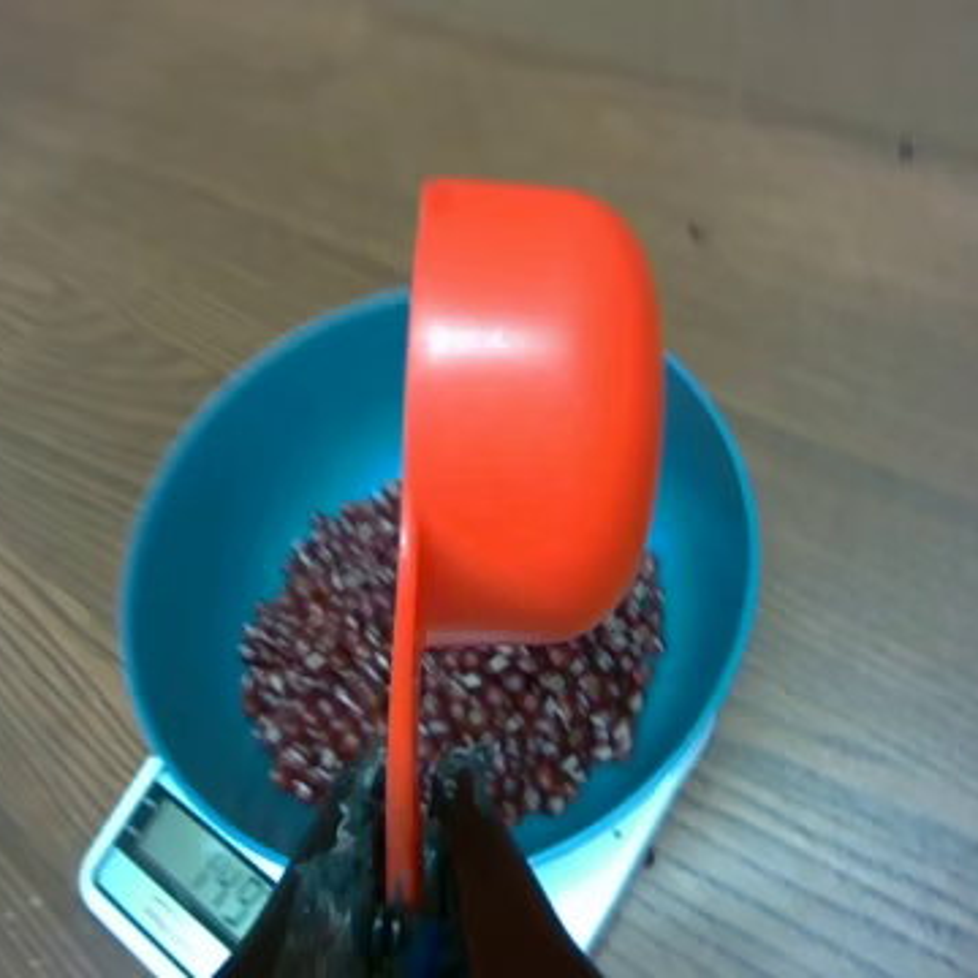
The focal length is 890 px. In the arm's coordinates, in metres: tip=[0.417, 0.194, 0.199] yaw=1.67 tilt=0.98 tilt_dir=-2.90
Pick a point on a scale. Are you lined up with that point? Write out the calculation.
Scale: pixel (175, 884)
Where the gripper would land if it went straight down: (569, 936)
Offset right in the picture ≈ -0.126 m
Offset up in the picture ≈ 0.016 m
Picture right, in the arm's axes = (cos(yaw), sin(yaw)) = (cos(1.67), sin(1.67)) = (-0.099, 0.995)
Picture up, in the arm's axes = (-sin(yaw), cos(yaw)) = (-0.995, -0.099)
Move = offset right × picture right + offset up × picture up = -0.126 × (-0.099, 0.995) + 0.016 × (-0.995, -0.099) = (-0.003, -0.127) m
Target = tip + move = (0.417, 0.194) + (-0.003, -0.127) = (0.414, 0.067) m
Length of the move = √((-0.003)² + (-0.127)²) = 0.127 m
Lined up (within 0.02 m)? 0.127 ≥ 0.02, so no
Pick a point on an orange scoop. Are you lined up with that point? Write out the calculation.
Orange scoop: pixel (531, 438)
Where the gripper would land if it went straight down: (569, 936)
Offset right in the picture ≈ 0.015 m (measured in the arm's xy plane; from this camera angle, the point appears left of the landing spot)
Offset up in the picture ≈ 0.034 m
Picture right, in the arm's axes = (cos(yaw), sin(yaw)) = (cos(1.67), sin(1.67)) = (-0.099, 0.995)
Picture up, in the arm's axes = (-sin(yaw), cos(yaw)) = (-0.995, -0.099)
Move = offset right × picture right + offset up × picture up = 0.015 × (-0.099, 0.995) + 0.034 × (-0.995, -0.099) = (-0.035, 0.012) m
Target = tip + move = (0.417, 0.194) + (-0.035, 0.012) = (0.382, 0.206) m
Length of the move = √((-0.035)² + 0.012²) = 0.037 m
Lined up (within 0.02 m)? 0.037 ≥ 0.02, so no
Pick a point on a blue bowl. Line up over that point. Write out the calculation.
Blue bowl: pixel (289, 444)
Where the gripper would land if it went straight down: (569, 936)
Offset right in the picture ≈ -0.074 m
Offset up in the picture ≈ 0.140 m
Picture right, in the arm's axes = (cos(yaw), sin(yaw)) = (cos(1.67), sin(1.67)) = (-0.099, 0.995)
Picture up, in the arm's axes = (-sin(yaw), cos(yaw)) = (-0.995, -0.099)
Move = offset right × picture right + offset up × picture up = -0.074 × (-0.099, 0.995) + 0.140 × (-0.995, -0.099) = (-0.132, -0.087) m
Target = tip + move = (0.417, 0.194) + (-0.132, -0.087) = (0.285, 0.107) m
Length of the move = √((-0.132)² + (-0.087)²) = 0.158 m
Lined up before moving (within 0.02 m)? 0.158 ≥ 0.02, so no
